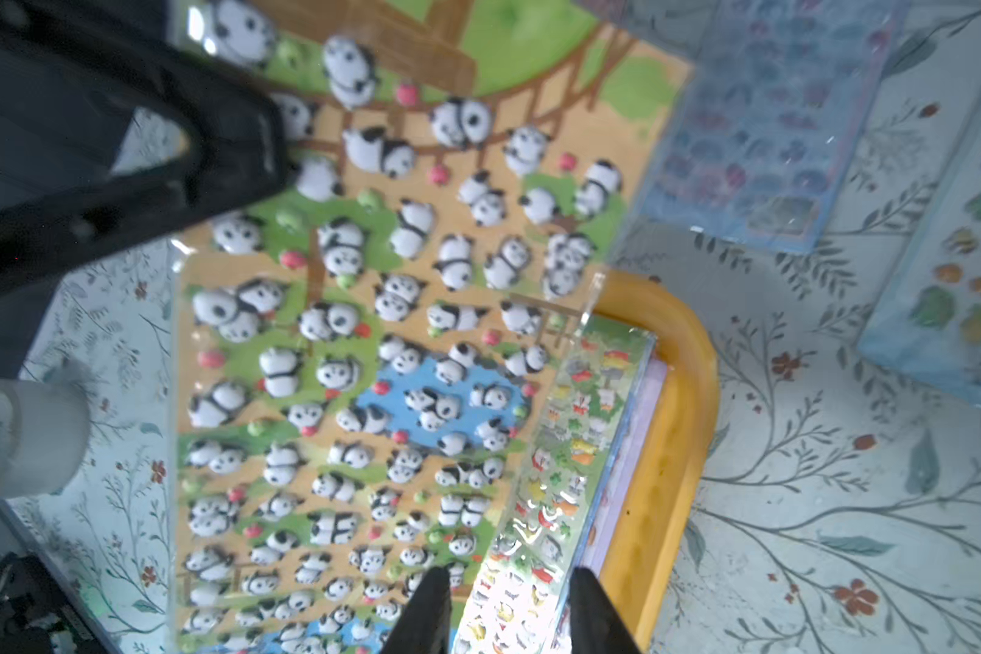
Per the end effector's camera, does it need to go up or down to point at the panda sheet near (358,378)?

up

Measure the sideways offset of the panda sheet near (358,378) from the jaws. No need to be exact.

40 mm left

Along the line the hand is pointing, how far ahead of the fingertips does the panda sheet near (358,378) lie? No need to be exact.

29 mm

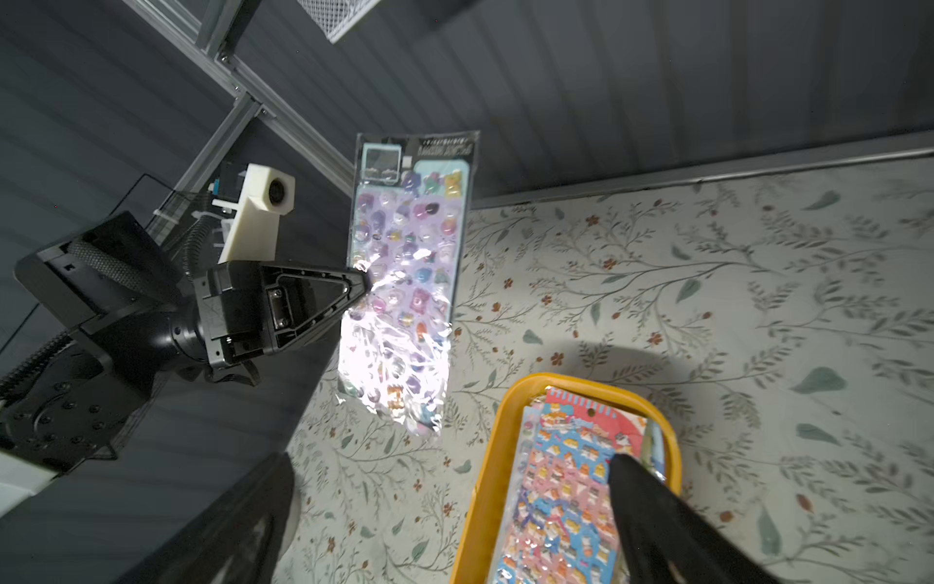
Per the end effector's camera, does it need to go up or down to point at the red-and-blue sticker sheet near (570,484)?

down

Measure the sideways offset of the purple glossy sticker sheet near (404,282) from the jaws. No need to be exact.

36 mm left

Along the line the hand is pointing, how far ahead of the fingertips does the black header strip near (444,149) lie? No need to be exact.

166 mm

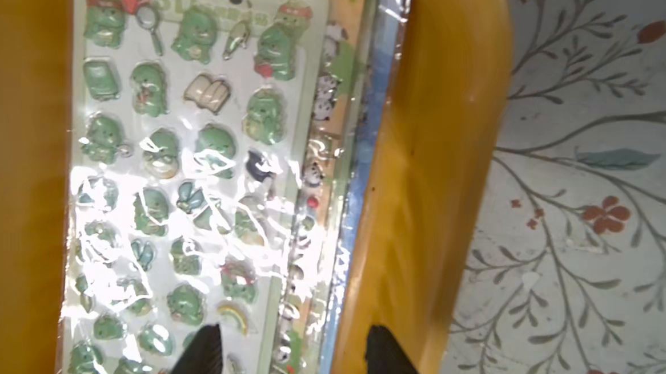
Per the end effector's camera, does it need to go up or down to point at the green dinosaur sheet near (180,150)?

up

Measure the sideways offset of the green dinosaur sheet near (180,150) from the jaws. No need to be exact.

43 mm left

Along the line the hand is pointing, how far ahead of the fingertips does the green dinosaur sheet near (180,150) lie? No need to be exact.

59 mm

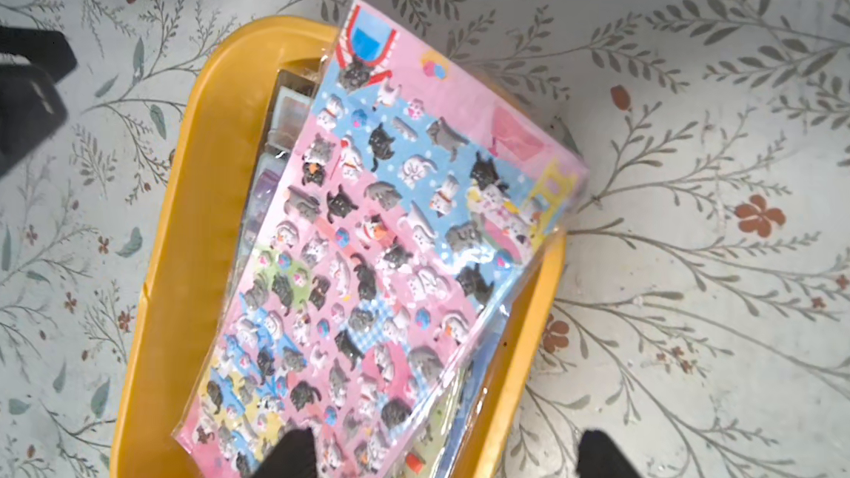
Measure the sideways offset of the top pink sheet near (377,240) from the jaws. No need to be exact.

27 mm left

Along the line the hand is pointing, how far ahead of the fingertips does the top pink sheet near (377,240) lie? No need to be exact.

83 mm

